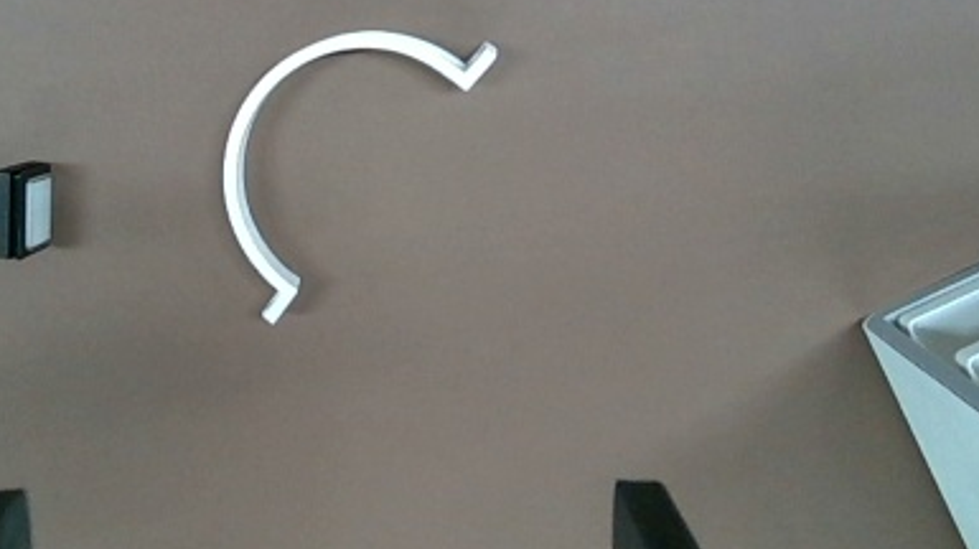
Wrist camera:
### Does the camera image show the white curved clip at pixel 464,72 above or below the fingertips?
above

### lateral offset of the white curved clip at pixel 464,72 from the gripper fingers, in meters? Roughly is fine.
right by 0.05 m

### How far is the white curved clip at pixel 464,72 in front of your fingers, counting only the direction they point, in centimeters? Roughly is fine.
38 cm

